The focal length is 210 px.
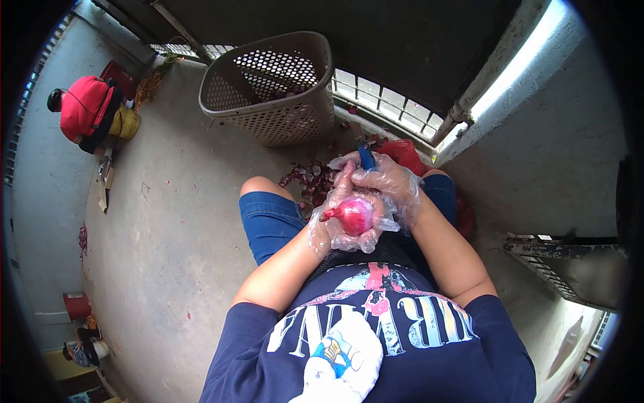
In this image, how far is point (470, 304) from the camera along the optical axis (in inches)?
8.24

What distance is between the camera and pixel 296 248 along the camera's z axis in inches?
12.44

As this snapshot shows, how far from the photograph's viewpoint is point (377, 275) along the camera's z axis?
28.8cm

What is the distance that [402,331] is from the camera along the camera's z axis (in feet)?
0.569

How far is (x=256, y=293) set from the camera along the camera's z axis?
292 millimetres

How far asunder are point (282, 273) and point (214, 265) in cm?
79.5

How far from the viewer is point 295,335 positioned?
7.36 inches

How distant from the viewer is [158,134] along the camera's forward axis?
3.502 feet

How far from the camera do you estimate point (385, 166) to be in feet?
0.904

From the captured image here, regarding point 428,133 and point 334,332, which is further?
point 428,133

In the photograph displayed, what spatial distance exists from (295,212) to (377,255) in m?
0.219

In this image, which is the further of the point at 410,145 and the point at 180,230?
the point at 180,230

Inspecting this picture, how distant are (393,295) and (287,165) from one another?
2.451 ft

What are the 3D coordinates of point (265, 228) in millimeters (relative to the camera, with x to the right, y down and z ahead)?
(-113, 50, 426)

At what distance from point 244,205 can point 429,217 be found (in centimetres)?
37.8

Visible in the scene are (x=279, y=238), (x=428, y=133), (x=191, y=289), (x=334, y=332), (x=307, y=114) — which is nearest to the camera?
(x=334, y=332)

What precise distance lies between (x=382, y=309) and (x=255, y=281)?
7.70 inches

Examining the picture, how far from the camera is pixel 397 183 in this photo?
0.268m

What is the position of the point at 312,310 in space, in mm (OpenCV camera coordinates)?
(-8, 124, 219)

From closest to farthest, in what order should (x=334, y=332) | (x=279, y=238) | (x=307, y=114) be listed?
(x=334, y=332)
(x=279, y=238)
(x=307, y=114)

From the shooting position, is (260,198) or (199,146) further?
(199,146)

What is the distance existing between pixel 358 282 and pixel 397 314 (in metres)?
0.087

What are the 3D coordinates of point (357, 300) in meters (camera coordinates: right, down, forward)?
(0.047, 0.116, 0.228)
